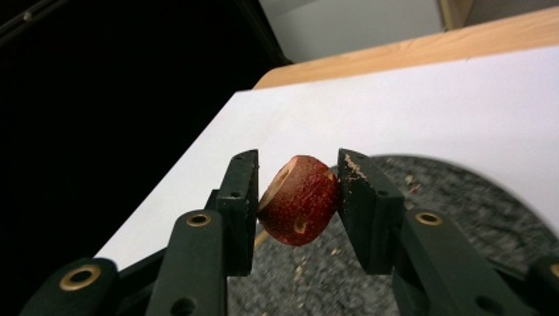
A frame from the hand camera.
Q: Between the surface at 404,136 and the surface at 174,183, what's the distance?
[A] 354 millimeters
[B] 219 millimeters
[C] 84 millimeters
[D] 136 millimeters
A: A
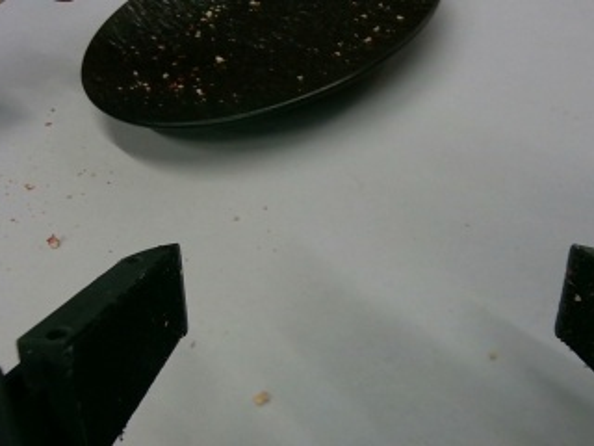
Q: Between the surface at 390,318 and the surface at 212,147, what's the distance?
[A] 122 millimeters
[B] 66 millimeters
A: A
